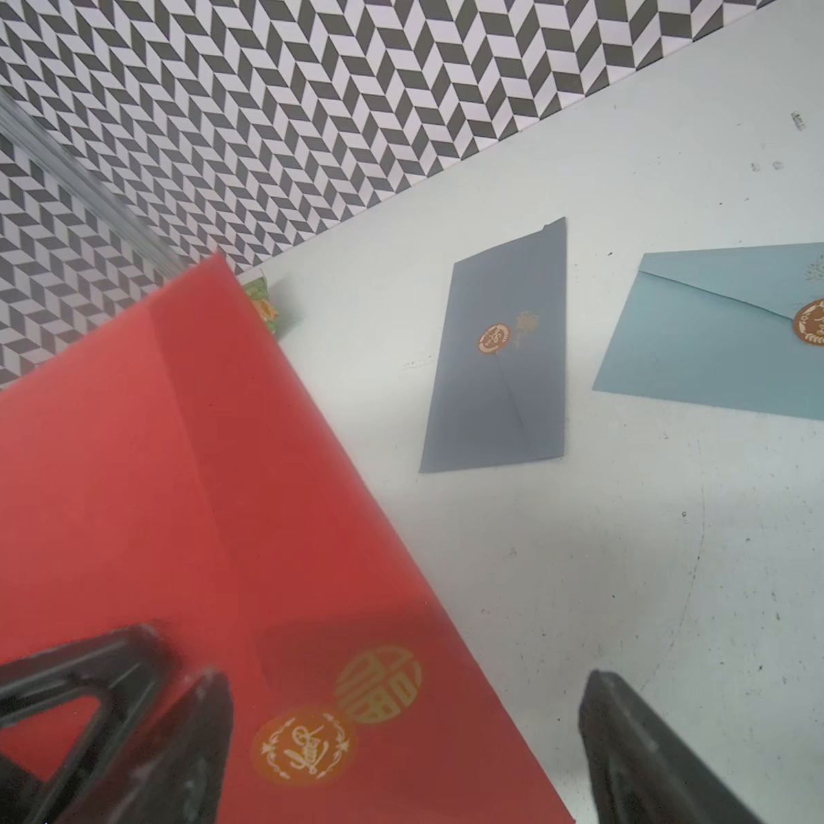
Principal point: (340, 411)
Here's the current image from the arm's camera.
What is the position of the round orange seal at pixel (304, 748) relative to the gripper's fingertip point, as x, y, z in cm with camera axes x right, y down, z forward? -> (-2.1, 3.2, 3.2)
